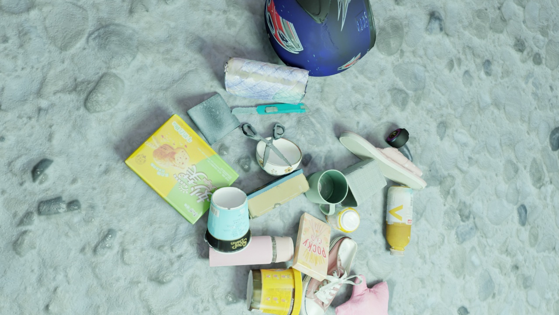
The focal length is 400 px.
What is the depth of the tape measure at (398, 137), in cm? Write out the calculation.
Edge pixels: (405, 129), (391, 146)
Physical size parallel to the image plane ≈ 6.3 cm
Size in the image = √((405 − 391)² + (146 − 129)²) = 22 px
Depth = focal length × physical size ÷ size in the image = 400 × 6.3 ÷ 22 = 114.5 cm
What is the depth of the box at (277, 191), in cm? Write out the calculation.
Edge pixels: (248, 207), (306, 178)
Physical size parallel to the image plane ≈ 15.9 cm
Size in the image = √((306 − 248)² + (207 − 178)²) = 65 px
Depth = focal length × physical size ÷ size in the image = 400 × 15.9 ÷ 65 = 97.8 cm
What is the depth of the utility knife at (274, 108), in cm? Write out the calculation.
Edge pixels: (231, 110), (307, 107)
Physical size parallel to the image plane ≈ 19.7 cm
Size in the image = √((307 − 231)² + (110 − 107)²) = 76 px
Depth = focal length × physical size ÷ size in the image = 400 × 19.7 ÷ 76 = 103.7 cm
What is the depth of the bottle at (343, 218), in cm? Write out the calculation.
Edge pixels: (326, 219), (360, 219)
Physical size parallel to the image plane ≈ 8.6 cm
Size in the image = 360 − 326 = 34 px
Depth = focal length × physical size ÷ size in the image = 400 × 8.6 ÷ 34 = 101.2 cm
